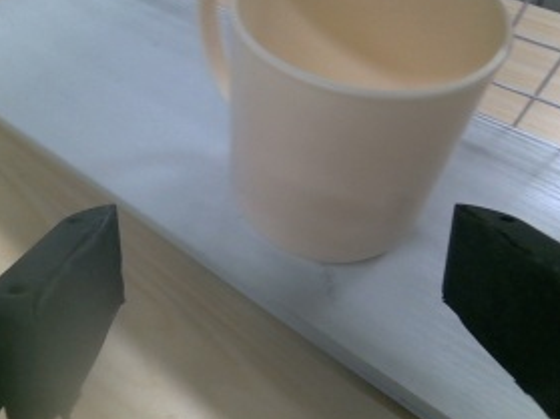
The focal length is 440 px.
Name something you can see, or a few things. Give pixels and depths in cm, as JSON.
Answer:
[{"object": "mug", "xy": [352, 103], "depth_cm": 10.9}]

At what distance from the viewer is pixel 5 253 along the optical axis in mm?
191

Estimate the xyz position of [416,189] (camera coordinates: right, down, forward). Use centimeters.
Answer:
(4.5, -0.7, 14.9)

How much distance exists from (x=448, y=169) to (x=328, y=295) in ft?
0.301

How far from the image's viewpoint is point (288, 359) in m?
0.174

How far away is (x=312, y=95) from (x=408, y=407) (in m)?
0.121

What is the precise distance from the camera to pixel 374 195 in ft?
0.466

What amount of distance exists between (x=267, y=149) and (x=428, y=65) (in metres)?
0.070

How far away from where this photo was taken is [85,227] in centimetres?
8.3

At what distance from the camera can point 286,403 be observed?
16.5cm

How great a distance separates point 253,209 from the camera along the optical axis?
0.172 meters

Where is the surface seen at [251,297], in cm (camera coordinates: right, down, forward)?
(-1.2, 3.7, 18.2)

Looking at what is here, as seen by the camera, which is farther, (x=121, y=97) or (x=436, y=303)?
(x=121, y=97)

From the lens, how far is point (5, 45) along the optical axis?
25.6 cm

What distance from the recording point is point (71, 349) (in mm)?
73

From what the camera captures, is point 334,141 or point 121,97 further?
point 121,97

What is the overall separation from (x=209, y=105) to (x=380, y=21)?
0.104m
